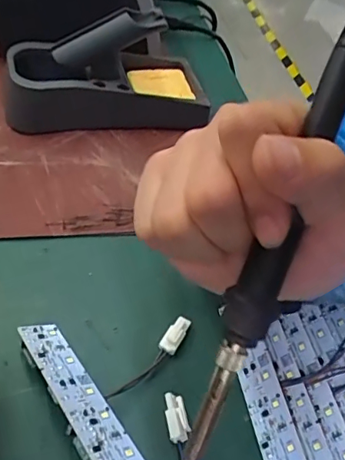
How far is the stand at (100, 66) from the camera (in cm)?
41.8
